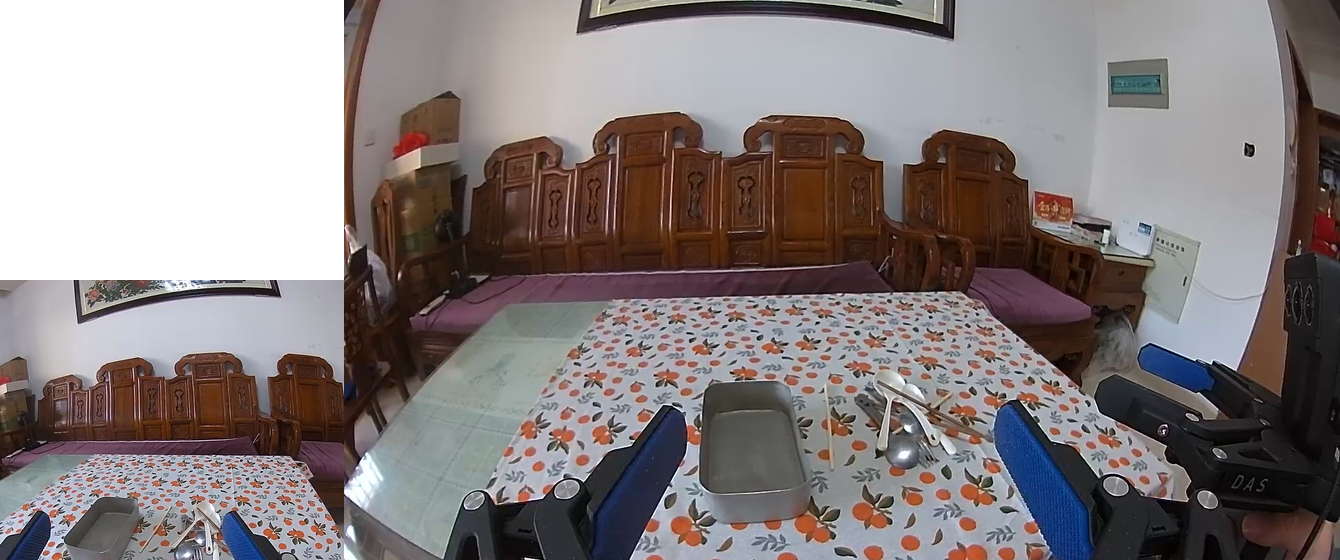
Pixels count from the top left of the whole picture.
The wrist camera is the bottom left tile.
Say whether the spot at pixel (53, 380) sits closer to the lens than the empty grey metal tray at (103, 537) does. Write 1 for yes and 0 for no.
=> 0
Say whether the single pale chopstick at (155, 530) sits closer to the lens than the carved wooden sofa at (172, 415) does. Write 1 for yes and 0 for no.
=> 1
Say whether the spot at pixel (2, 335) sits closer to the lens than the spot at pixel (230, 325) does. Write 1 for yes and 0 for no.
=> 0
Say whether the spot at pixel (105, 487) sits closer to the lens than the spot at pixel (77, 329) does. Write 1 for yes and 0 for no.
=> 1
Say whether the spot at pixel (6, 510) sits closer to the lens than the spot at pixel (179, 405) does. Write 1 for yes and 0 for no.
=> 1
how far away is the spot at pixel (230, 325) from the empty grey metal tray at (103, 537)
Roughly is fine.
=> 1.7 metres
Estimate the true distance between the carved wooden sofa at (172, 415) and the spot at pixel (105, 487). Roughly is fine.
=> 1.0 metres
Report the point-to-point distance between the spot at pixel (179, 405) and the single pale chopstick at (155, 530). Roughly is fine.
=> 1.2 metres
